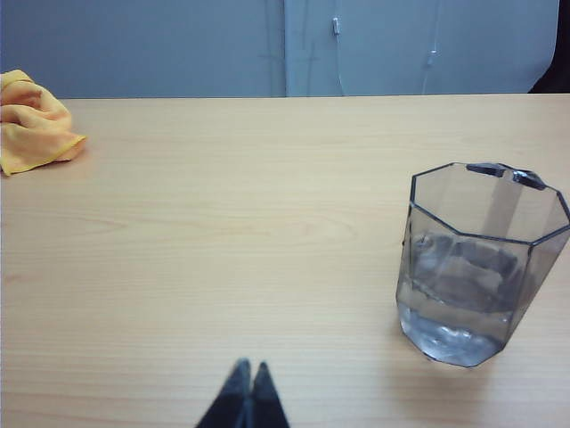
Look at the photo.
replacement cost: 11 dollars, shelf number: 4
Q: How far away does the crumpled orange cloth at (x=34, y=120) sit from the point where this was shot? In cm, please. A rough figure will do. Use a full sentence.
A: Looking through the camera, the crumpled orange cloth at (x=34, y=120) is about 48 cm away.
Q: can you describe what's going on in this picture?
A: a clear, faceted container with a dark rim sits on the right side of a light wooden table, and a crumpled orange-yellow cloth lies at the far left. behind the table there's a blue-grey surface with a couple of thin cords hanging down. the dark tip of a gripper pokes in at the bottom.
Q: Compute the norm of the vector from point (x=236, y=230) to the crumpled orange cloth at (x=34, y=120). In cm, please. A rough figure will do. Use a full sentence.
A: As the crow flies, point (x=236, y=230) to the crumpled orange cloth at (x=34, y=120) is 30 cm.
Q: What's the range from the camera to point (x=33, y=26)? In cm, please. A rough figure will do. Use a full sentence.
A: The estimated depth of point (x=33, y=26) from the camera is 157 cm.
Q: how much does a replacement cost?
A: 11 dollars
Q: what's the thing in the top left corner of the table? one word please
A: cloth
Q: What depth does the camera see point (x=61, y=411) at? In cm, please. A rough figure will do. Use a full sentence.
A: The distance from the camera to point (x=61, y=411) is 23 cm.
